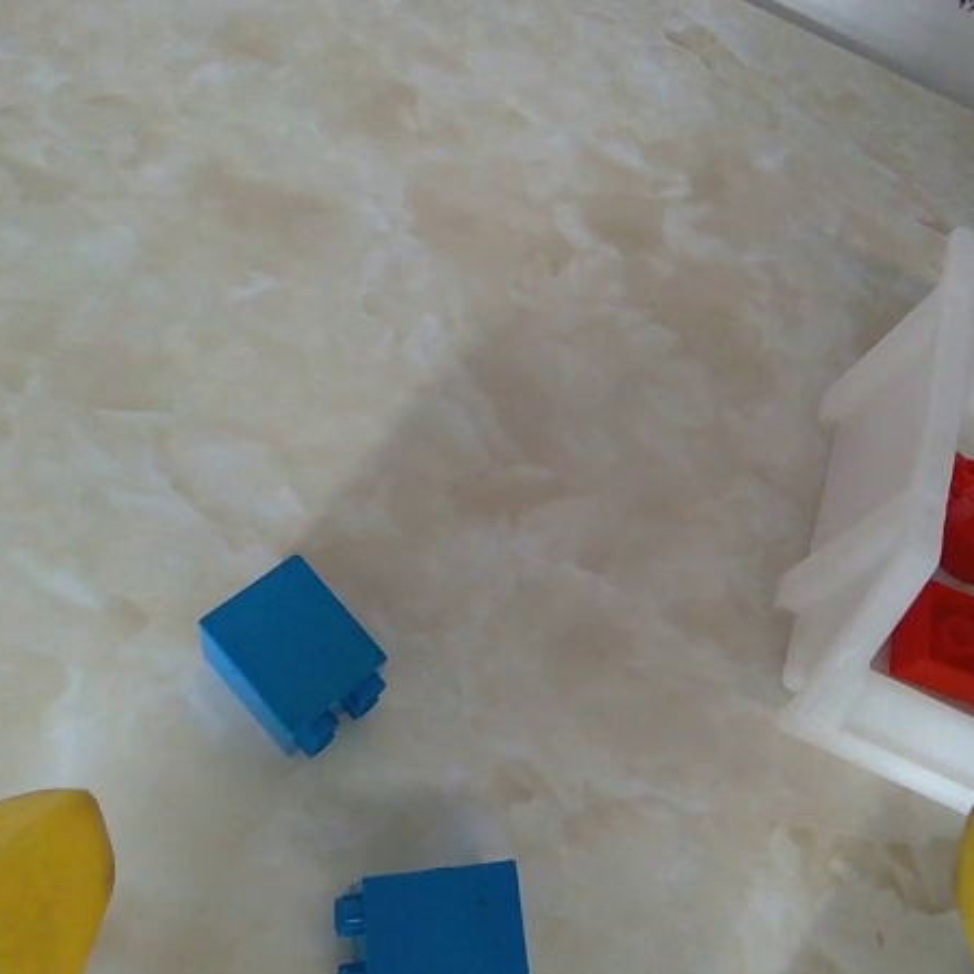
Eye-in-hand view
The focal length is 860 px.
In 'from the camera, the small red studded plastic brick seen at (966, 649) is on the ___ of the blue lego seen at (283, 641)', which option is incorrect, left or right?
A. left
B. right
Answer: A. left
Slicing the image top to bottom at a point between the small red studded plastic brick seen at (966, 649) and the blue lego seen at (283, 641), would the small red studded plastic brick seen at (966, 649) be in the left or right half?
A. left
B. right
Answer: B. right
